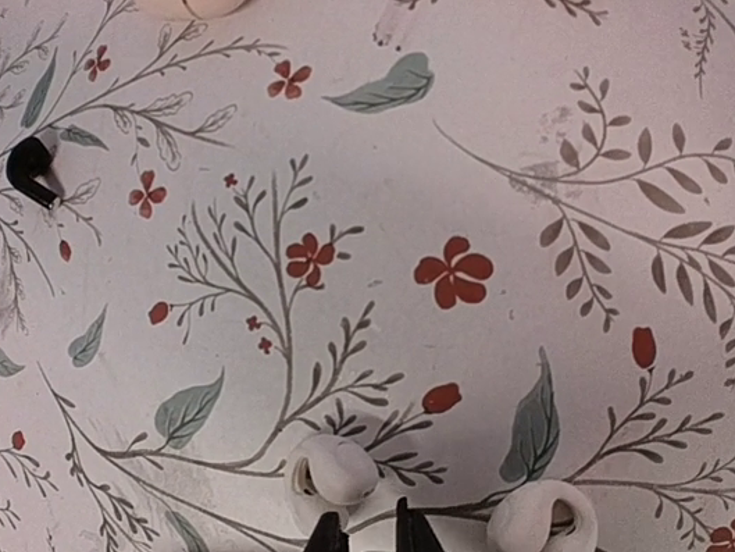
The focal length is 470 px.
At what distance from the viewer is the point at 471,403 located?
10.5 centimetres

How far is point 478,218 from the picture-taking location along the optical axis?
0.349 ft

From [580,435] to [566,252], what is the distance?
4.3cm

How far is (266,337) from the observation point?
4.69 inches

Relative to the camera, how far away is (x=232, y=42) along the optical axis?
0.126 metres

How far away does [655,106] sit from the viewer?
3.76 inches

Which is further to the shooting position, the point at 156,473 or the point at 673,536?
the point at 156,473

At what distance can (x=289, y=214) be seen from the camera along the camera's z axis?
0.389 ft

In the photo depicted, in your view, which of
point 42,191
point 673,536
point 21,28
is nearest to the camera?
point 673,536

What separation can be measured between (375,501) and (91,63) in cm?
17.4

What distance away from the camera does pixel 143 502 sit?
129 mm

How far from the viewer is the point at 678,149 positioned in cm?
9.4

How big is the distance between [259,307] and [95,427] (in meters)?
0.078

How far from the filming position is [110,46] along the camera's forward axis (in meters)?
0.140

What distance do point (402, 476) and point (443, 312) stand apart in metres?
0.042

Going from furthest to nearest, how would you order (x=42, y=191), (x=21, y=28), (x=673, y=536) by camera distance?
1. (x=21, y=28)
2. (x=42, y=191)
3. (x=673, y=536)

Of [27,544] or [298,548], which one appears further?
[27,544]

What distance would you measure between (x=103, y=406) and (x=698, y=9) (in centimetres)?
21.3

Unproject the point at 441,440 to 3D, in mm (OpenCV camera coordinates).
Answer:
(17, 39, 107)

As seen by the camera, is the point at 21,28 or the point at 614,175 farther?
the point at 21,28

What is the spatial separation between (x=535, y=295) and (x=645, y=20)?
0.078 metres

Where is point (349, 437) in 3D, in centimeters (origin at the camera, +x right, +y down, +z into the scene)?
(-0.4, 4.0, 11.2)

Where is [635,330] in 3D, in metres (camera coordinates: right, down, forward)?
(0.061, 0.012, 0.096)
